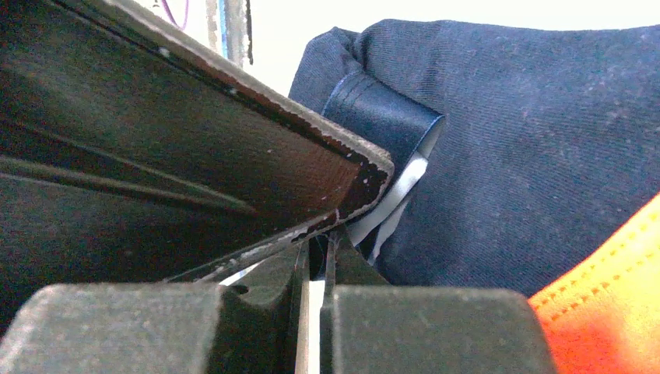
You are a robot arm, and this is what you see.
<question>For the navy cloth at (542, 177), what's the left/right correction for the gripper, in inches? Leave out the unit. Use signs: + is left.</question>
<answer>-1.8</answer>
